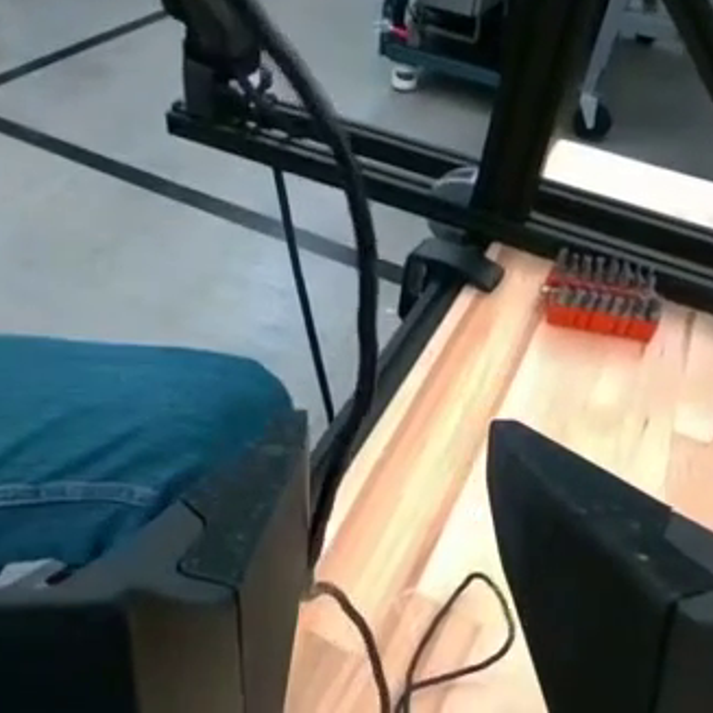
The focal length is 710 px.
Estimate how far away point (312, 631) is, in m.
0.28
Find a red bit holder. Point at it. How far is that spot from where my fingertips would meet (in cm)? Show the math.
Where the fingertips would meet: pixel (405, 444), depth ≈ 10.9 cm
Red bit holder: pixel (602, 299), depth ≈ 43.0 cm
Forward = object depth − fingertip depth = 43.0 − 10.9 = 32.1 cm
Right of the fingertips ≈ 15.2 cm
Down from the fingertips ≈ -3.3 cm
Total distance = √(forward² + right² + down²) = √(32.1² + 15.2² + (-3.3)²) = 35.7 cm
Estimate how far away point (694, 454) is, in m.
0.36
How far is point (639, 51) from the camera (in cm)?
284.1
